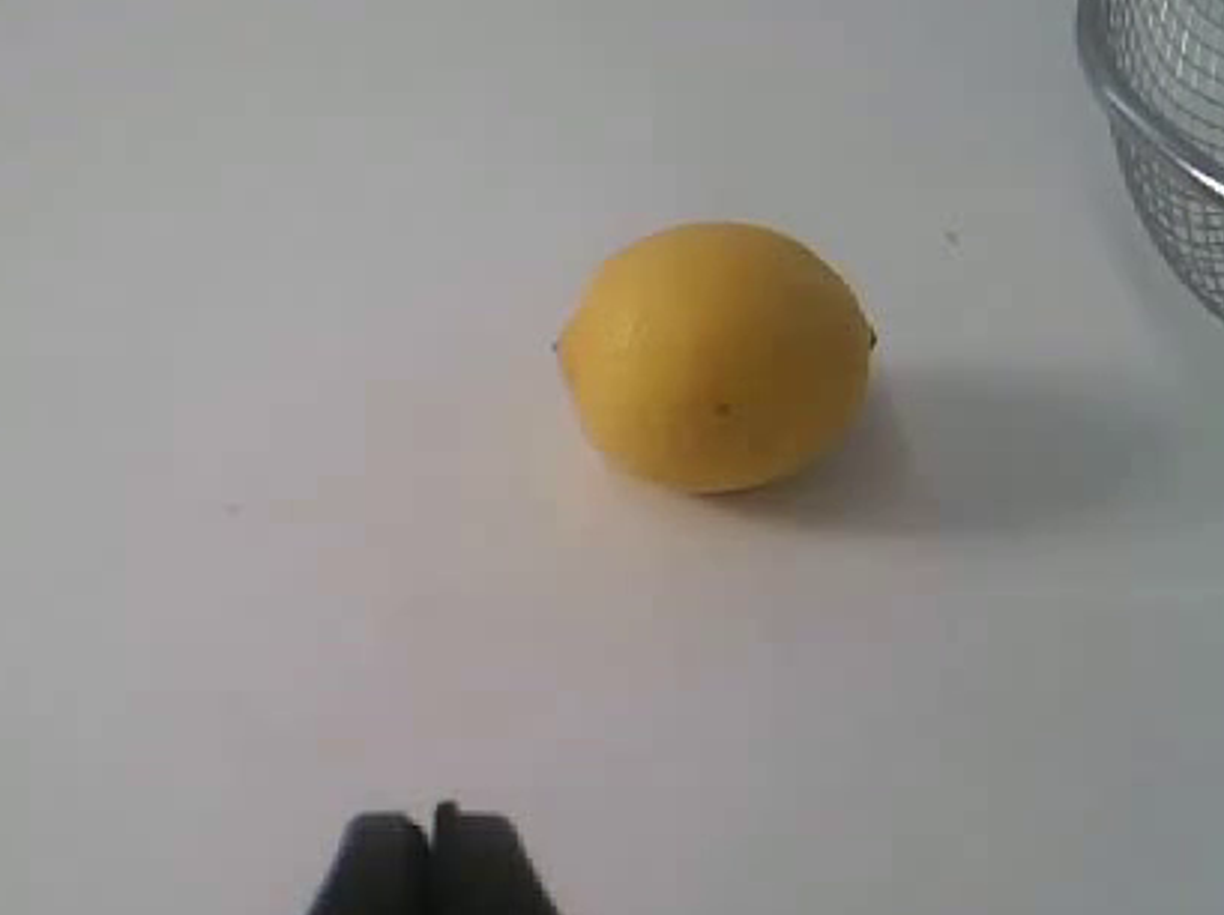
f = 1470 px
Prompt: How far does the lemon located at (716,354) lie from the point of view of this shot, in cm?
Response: It's roughly 28.1 centimetres from the lens.

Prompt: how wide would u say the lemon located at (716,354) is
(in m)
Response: My estimate is 0.060 metres.

